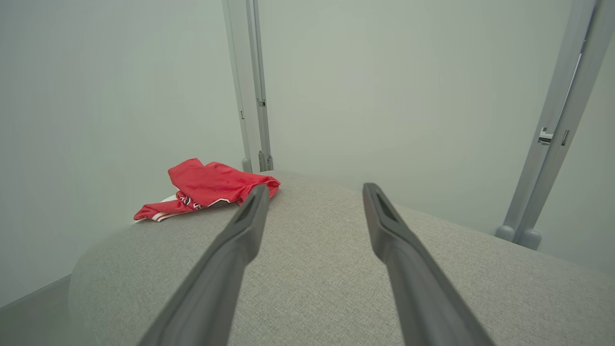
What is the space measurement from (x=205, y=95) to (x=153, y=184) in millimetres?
368

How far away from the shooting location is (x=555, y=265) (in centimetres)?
32.2

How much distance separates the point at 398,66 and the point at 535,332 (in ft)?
2.043

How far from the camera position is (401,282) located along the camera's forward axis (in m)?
0.069

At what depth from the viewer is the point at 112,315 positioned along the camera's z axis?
0.288 metres

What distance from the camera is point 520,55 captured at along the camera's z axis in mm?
487

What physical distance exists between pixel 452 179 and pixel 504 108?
0.214m

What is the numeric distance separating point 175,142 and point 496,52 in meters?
0.960

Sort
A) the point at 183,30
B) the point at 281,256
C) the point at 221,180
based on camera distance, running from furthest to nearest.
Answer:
1. the point at 183,30
2. the point at 221,180
3. the point at 281,256

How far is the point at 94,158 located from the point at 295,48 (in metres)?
0.728

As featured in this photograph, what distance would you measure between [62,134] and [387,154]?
0.921m

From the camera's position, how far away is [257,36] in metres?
0.951

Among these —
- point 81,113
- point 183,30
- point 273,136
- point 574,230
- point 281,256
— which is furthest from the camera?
point 273,136

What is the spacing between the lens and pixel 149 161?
784 millimetres

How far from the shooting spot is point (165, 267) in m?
0.341

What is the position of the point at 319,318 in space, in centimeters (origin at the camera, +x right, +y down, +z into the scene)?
(1.2, 15.9, 25.5)

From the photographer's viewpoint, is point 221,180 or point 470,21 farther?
point 470,21

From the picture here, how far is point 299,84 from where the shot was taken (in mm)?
903

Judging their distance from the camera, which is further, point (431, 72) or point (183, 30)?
point (183, 30)

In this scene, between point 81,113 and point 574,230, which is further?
point 81,113

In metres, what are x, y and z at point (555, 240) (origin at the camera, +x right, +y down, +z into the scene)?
(0.601, 0.167, 0.552)

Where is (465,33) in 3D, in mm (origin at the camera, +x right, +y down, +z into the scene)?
(363, -317, 536)

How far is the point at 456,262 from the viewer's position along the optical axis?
321 millimetres
